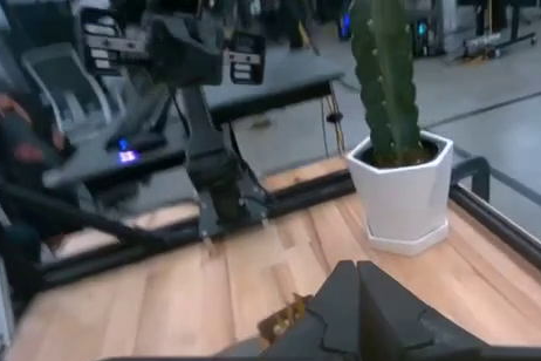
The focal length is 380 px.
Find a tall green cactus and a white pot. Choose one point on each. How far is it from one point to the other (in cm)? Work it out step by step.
Tall green cactus: pixel (382, 34), depth ≈ 42.2 cm
White pot: pixel (402, 192), depth ≈ 49.1 cm
Offset in the image plane ≈ 17.7 cm
Depth offset = 49.1 - 42.2 = 6.9 cm
Straight-line distance = sqrt(offset in the image plane^2 + depth offset^2) = sqrt(17.7^2 + 6.9^2) = 19.0 cm
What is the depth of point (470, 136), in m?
2.76
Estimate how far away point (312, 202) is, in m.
0.72
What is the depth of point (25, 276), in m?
0.63
